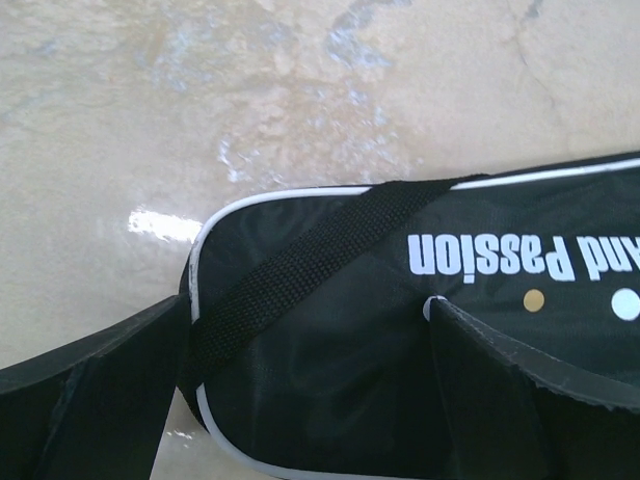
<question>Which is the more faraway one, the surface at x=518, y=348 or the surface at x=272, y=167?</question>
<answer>The surface at x=272, y=167, by depth.</answer>
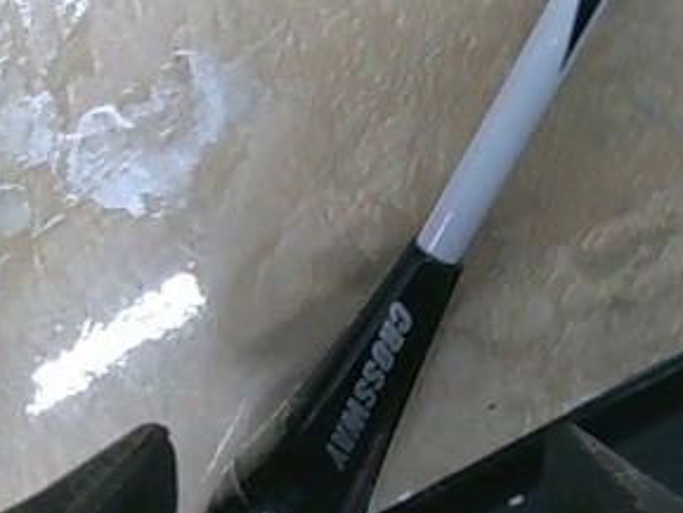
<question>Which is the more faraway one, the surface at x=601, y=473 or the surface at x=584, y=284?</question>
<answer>The surface at x=584, y=284, by depth.</answer>
